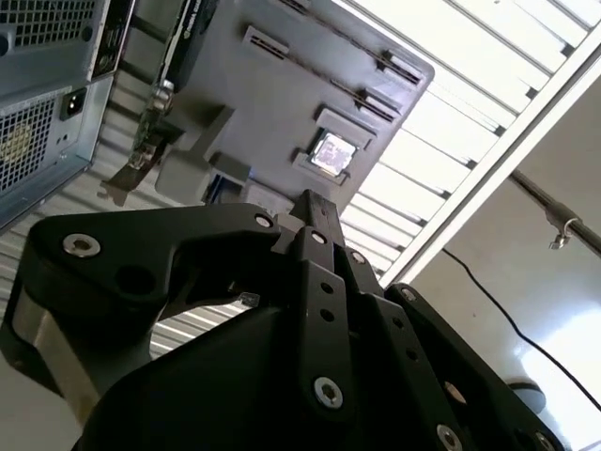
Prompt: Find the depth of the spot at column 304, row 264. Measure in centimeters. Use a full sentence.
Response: The spot at column 304, row 264 is at a depth of 9.7 cm.

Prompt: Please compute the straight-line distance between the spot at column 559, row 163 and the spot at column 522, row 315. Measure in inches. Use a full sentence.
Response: From the spot at column 559, row 163 to the spot at column 522, row 315 it is 27.4 in.

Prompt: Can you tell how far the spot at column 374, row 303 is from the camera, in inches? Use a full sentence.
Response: The distance between the lens and the spot at column 374, row 303 is 3.8 in.

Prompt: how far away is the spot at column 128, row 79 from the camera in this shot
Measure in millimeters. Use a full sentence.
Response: The estimated depth of the spot at column 128, row 79 from the camera is 334 mm.

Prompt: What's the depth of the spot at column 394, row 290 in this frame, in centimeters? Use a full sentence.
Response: The spot at column 394, row 290 appears at a camera distance of 11.5 cm.

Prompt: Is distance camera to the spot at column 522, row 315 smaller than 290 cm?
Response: Yes

